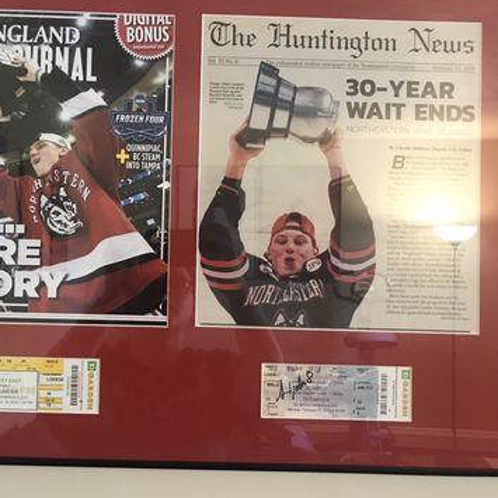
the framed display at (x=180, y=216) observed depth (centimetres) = 101
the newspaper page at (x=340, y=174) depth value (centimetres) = 102
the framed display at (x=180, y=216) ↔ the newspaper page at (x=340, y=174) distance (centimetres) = 15
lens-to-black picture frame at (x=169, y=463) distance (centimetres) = 100
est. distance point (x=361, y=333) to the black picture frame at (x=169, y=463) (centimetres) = 21
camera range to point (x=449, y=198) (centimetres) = 102
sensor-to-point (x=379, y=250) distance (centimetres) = 101
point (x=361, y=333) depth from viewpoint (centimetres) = 101
